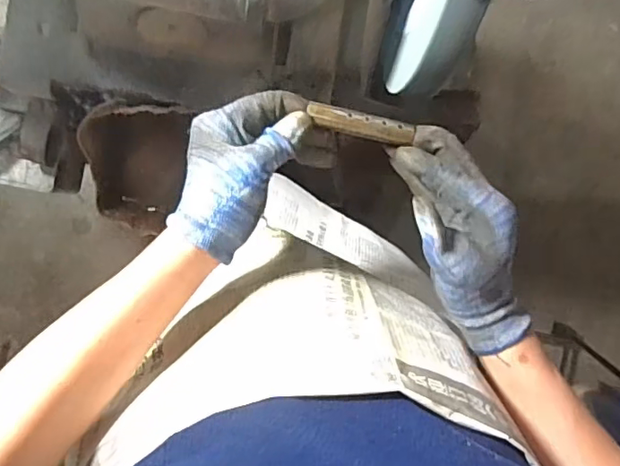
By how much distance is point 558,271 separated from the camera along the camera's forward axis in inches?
55.21

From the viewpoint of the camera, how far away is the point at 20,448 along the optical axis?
319mm

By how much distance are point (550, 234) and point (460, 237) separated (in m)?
1.15

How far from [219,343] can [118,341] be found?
6.7 cm

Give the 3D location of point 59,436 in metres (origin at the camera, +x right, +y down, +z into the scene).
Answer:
(-0.154, 0.126, 0.345)

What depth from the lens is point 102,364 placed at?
1.158 ft

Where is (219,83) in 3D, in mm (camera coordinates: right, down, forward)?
(-94, -156, 584)

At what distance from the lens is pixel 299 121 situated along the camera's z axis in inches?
15.14

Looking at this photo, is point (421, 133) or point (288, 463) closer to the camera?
point (288, 463)

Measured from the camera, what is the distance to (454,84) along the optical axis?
71.1 centimetres

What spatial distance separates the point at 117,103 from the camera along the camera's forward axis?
59.3 centimetres

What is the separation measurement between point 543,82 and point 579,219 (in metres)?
0.35

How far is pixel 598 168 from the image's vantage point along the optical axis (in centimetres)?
140.8

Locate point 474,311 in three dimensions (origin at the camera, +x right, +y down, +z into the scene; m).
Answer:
(0.113, 0.054, 0.383)

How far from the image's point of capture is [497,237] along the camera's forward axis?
1.208 feet

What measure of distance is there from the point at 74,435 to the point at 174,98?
356 millimetres

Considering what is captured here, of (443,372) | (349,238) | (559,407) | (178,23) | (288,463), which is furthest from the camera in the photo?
(349,238)

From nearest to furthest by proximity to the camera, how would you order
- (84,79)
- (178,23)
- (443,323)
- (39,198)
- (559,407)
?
(559,407), (443,323), (178,23), (84,79), (39,198)

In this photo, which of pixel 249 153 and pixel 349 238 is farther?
pixel 349 238

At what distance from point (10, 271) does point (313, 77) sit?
43.85 inches

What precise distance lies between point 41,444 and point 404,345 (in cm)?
22.7

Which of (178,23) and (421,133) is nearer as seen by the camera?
(421,133)

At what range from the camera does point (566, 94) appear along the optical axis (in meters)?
1.38
